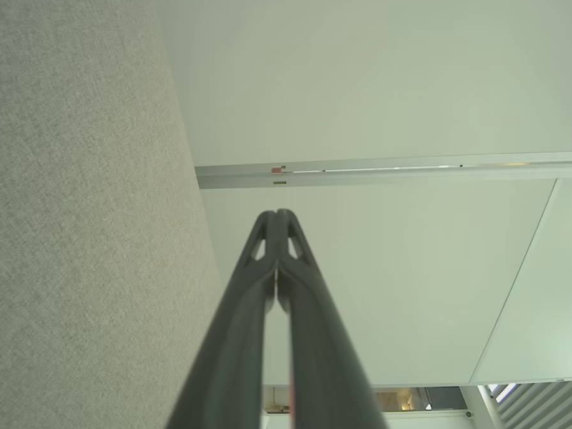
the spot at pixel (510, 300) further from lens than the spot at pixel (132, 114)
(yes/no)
yes

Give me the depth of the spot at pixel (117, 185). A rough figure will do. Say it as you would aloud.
ten inches

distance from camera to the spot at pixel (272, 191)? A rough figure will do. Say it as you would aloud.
thirty-three inches

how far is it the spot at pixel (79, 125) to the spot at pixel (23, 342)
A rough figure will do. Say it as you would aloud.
six inches

